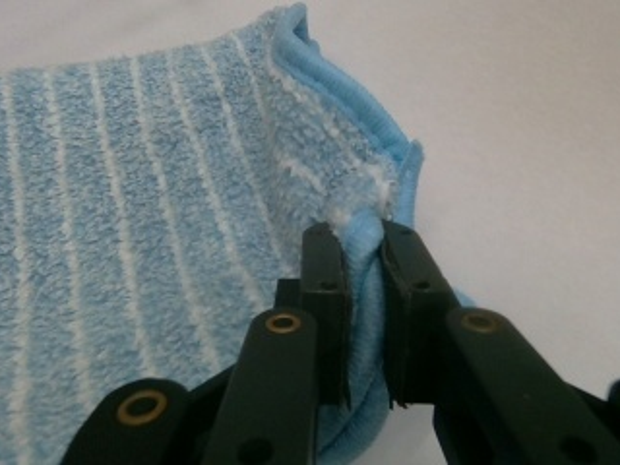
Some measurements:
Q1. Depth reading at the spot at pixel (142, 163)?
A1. Approximately 14.8 cm.

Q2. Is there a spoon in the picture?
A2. No, there is no spoon.

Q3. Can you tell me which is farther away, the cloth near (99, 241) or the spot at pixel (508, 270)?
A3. The spot at pixel (508, 270).

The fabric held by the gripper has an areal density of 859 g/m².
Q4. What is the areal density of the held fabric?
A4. 859 g/m²

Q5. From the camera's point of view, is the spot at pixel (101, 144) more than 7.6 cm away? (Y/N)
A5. Y.

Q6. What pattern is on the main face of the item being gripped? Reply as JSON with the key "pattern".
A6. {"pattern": "stripes"}

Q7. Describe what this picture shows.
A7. A black gripper is pinching the edge of a blue and white striped cloth on a plain pale surface.

